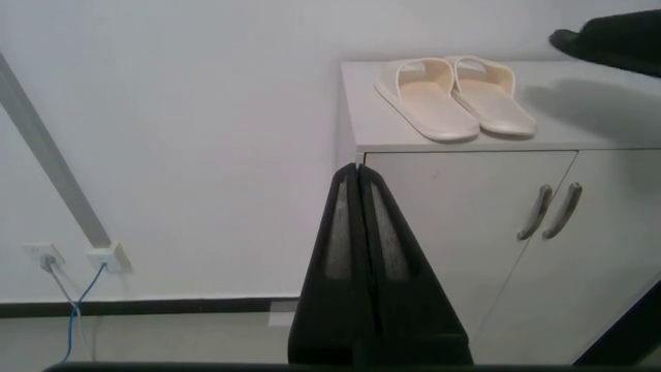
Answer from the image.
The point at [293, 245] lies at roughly 71.1 cm from the camera.
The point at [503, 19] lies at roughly 47.8 cm from the camera.
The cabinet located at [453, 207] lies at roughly 35.5 cm from the camera.
